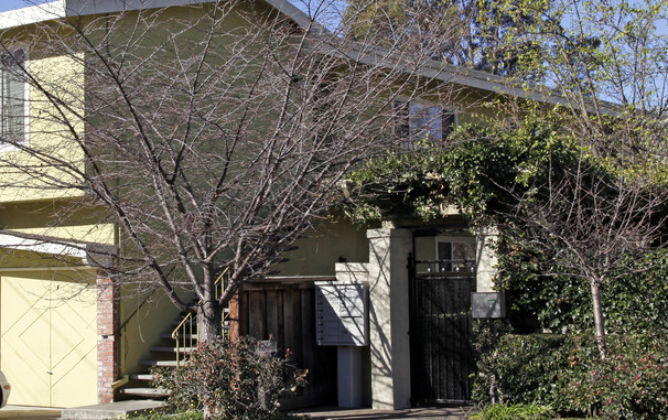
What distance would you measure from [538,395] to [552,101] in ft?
26.3

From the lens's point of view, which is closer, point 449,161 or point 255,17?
point 449,161

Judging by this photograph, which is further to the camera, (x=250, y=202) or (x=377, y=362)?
(x=377, y=362)

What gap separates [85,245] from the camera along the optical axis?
13626 mm

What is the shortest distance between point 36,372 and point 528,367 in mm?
8103

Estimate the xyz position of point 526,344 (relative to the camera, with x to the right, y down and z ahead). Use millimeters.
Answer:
(2293, 1604, 13245)

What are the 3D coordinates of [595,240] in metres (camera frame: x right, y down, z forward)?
(3.08, 0.36, 13.04)

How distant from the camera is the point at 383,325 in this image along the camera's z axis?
49.4ft

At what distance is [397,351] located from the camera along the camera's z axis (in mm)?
15060

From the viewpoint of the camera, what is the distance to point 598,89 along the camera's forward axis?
19.1 meters

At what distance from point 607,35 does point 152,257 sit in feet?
32.0

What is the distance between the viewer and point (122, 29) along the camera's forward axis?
16207mm

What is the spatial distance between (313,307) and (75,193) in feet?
12.8

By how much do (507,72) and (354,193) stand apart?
8.57m

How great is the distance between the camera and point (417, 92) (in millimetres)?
14661

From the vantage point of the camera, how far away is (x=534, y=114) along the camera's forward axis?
19.2 metres

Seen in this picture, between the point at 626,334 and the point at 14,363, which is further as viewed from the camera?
the point at 14,363

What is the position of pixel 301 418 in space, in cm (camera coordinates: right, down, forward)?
(-41, 257, 1353)

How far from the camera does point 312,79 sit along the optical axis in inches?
517

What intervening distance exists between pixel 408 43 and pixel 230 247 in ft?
11.8

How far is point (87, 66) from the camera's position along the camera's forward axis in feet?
42.0
